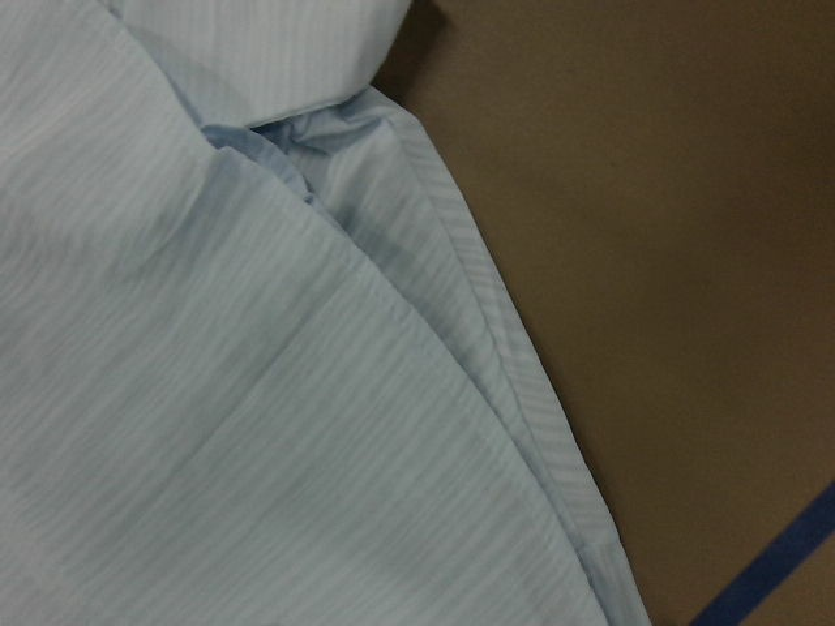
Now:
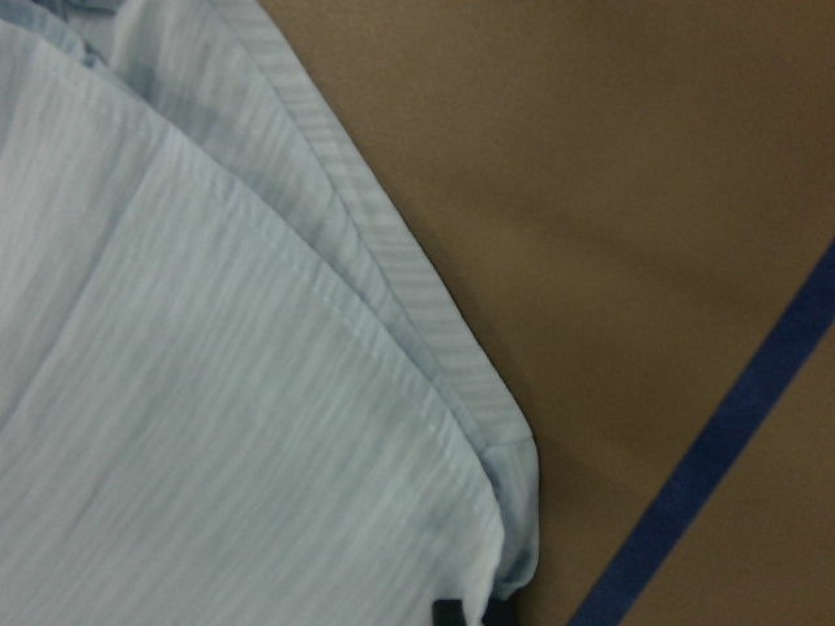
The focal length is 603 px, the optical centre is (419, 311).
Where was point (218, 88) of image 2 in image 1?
[404, 231]
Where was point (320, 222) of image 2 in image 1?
[470, 347]
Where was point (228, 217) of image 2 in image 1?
[398, 332]
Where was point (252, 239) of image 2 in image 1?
[414, 352]
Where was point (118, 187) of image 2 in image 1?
[312, 295]
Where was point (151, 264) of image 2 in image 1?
[330, 358]
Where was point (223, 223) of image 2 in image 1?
[393, 337]
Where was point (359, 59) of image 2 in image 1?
[521, 228]
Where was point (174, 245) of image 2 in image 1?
[350, 347]
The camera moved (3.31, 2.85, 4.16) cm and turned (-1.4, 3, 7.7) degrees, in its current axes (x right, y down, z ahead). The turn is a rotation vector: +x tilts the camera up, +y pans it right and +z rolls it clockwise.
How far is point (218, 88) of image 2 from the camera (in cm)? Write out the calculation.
Match in image 1: (404, 231)
Lens distortion: small
Without the rotation = (404, 231) rotated by (1.4, -3, -7.7) degrees = (361, 221)
Disparity in x = 361 - 218 = 143 px
Pixels from centre = 361 - 419 = -58 px
Depth = (focal length · move right - pixels from centre · move ahead) / disparity = (603 · 3.31 - (-58) · 4.16) / 143 = (1995.93 - (-241.28)) / 143 = 2237.21 / 143 = 15.6 cm
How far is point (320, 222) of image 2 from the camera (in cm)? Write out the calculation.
Match in image 1: (470, 347)
Lens distortion: small
Without the rotation = (470, 347) rotated by (1.4, -3, -7.7) degrees = (442, 327)
Disparity in x = 442 - 320 = 122 px
Pixels from centre = 442 - 419 = 23 px
Depth = (focal length · move right - pixels from centre · move ahead) / disparity = (603 · 3.31 - 23 · 4.16) / 122 = (1995.93 - 95.68) / 122 = 1900.25 / 122 = 15.6 cm
